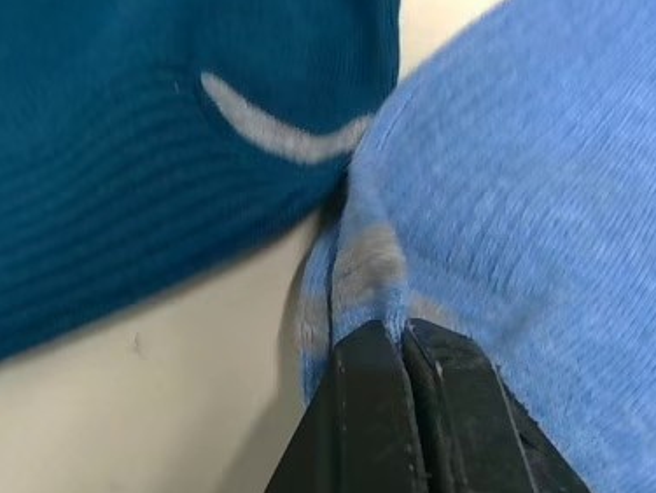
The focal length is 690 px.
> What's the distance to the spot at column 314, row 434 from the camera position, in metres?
0.068 metres from the camera.
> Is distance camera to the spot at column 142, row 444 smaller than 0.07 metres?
No
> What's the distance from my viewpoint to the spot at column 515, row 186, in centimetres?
Its depth is about 12.3 centimetres.
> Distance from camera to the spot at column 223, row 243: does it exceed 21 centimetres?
No
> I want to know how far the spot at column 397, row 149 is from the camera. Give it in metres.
The spot at column 397, row 149 sits about 0.124 metres away.
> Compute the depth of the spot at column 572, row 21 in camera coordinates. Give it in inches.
About 5.9 inches.
